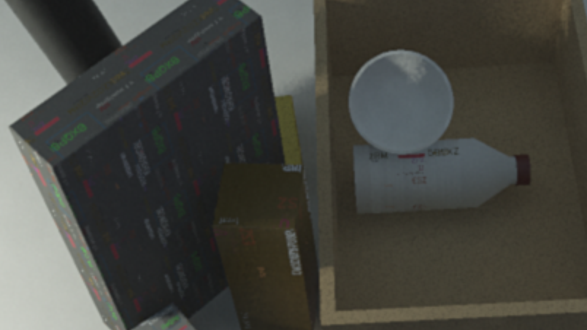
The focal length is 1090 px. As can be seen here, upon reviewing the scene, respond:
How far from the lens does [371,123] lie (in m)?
1.05

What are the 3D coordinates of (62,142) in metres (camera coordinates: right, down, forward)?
(-0.165, -0.016, 0.783)

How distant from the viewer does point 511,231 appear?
1050 mm

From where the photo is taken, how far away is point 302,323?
0.98 m

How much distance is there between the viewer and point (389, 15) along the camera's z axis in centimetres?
111.6

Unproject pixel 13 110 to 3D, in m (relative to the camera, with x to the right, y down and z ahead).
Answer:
(-0.307, -0.060, 1.207)

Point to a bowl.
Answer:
[400, 102]

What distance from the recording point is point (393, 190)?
1029 millimetres

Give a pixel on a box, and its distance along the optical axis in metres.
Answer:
(155, 155), 0.845 metres

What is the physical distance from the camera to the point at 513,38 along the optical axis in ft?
3.76

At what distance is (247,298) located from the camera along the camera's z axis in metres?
0.95

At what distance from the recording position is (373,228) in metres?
1.07

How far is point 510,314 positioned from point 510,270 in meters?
0.16
